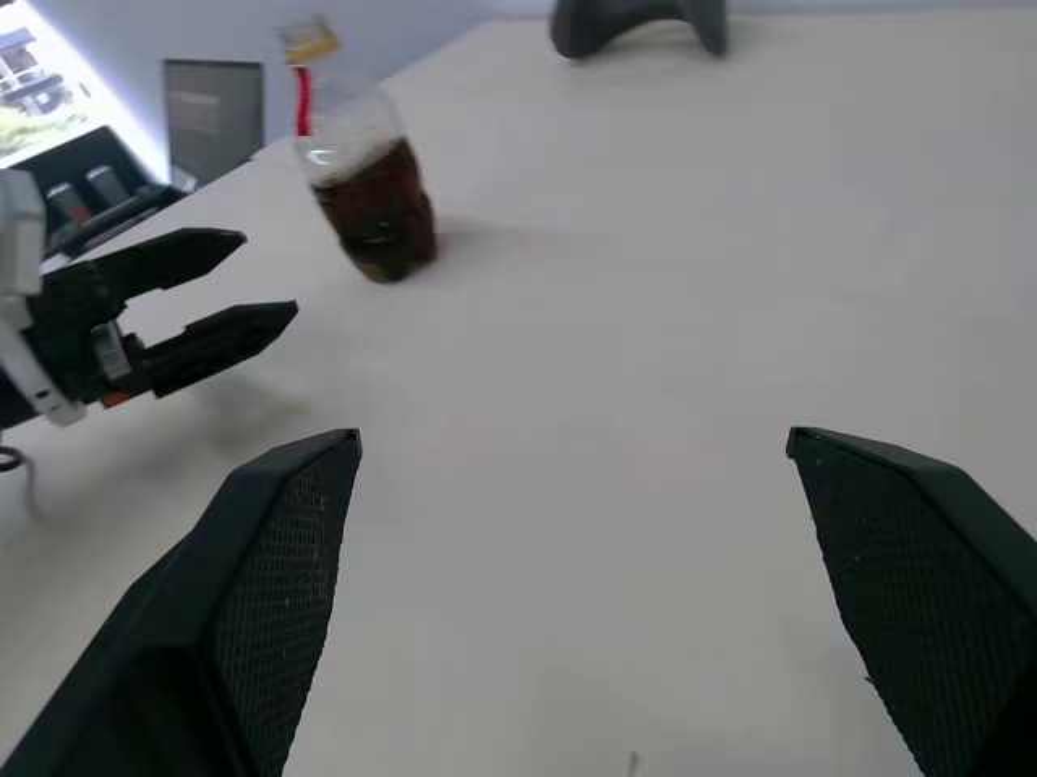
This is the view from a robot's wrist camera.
Suppose the bottle at [354, 149] gets bumped leftward in the photo. Does that move it toward the centre?
no

Suppose two grippers wait at opposite side edges of the image. Which one, right or left, has the shorter reach to the bottle at [354, 149]?
left

